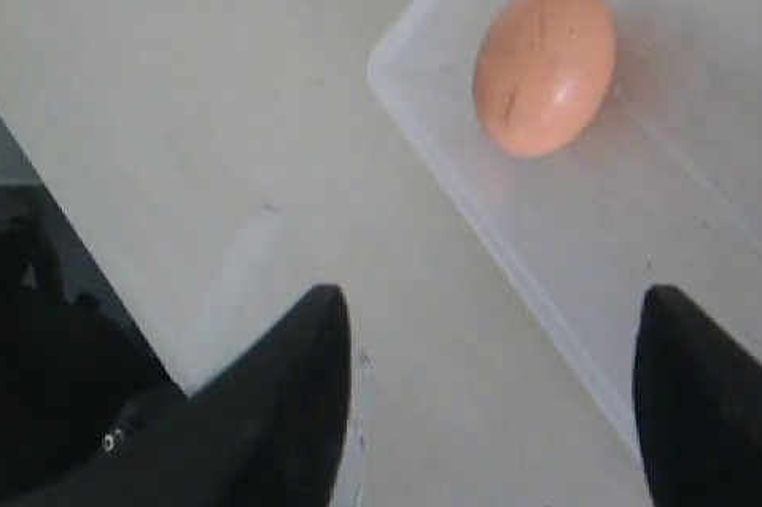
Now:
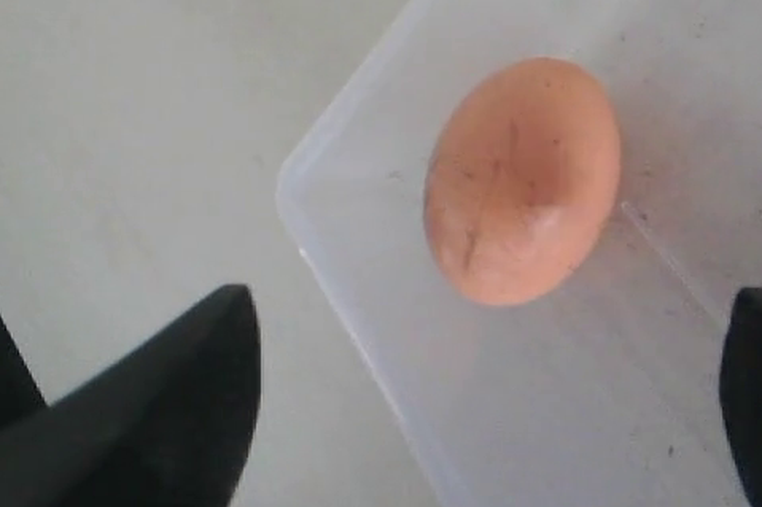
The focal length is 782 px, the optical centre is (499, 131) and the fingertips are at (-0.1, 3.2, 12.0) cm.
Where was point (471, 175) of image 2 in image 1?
[512, 55]
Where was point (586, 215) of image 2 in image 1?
[591, 85]
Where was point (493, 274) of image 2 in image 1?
[523, 129]
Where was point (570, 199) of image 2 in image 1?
[581, 72]
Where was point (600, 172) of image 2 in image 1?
[602, 55]
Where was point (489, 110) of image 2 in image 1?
[524, 12]
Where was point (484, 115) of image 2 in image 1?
[520, 15]
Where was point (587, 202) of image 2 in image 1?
[593, 76]
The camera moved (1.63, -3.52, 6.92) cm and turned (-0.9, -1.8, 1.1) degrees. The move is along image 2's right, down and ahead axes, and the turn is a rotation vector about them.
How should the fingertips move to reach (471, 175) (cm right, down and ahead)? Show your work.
Match in image 1: (512, 55)
Lens distortion: small
Corrected for the turn = (512, 55) rotated by (0.9, 1.8, -1.1) degrees = (535, 42)
Disparity in y = 42 - 175 = -133 px
Pixels from centre = 42 - 131 = -89 px
Depth = (focal length * move down - pixels from centre * move ahead) / disparity = (782 * (-3.52) - (-89) * 6.92) / (-133) = (-2752.64 - (-615.88)) / (-133) = -2136.76 / (-133) = 16.1 cm
Right of the camera = (x - centre x) * depth / focal length = (471 - 499) * 16.1 / 782 = -0.6 cm
Down from the camera = (y - centre y) * depth / focal length = (175 - 131) * 16.1 / 782 = 0.9 cm
From the fingertips = (right, down, depth) - fingertips = (-0.6, 0.9, 16.1) - (-0.1, 3.2, 12.0) = (-0.5, -2.3, 4.1) cm
If I closed now, would that point be between the fingertips? no
